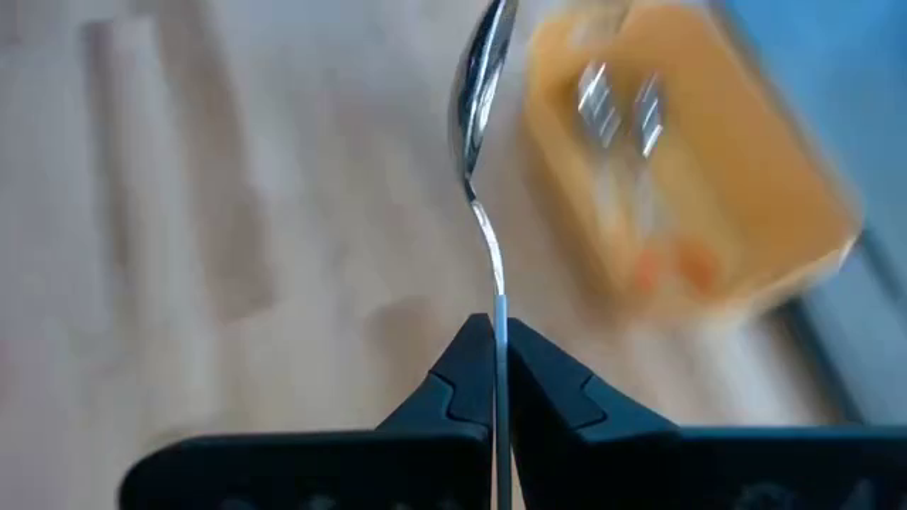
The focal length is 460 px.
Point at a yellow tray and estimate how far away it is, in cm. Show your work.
Location: (754, 200)
Opposite edges: (568, 236), (764, 89)
Size in pixels = √((764 − 568)² + (236 − 89)²) = 245 px
Actual size ≈ 15.6 cm
Depth = focal length × actual size ÷ size in pixels = 460 × 15.6 ÷ 245 = 29.3 cm
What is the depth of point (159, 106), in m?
0.30
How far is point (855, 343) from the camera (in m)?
0.34
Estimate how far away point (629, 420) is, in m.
0.06
